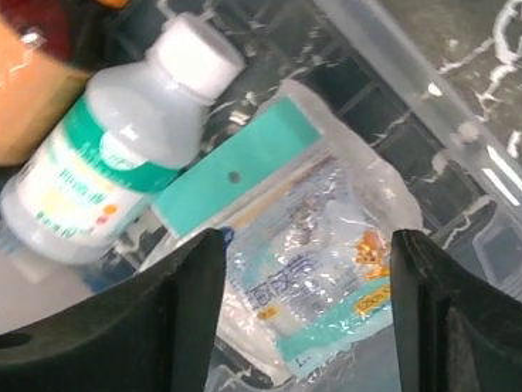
Side to side, the width of the white bottle at 116,148 is about 4.3 cm.
The segment joining the brown orange-capped bottle at 17,48 and the white bottle at 116,148 has a length of 4.6 cm.
The span of the white bottle at 116,148 along its longest direction is 10.4 cm.
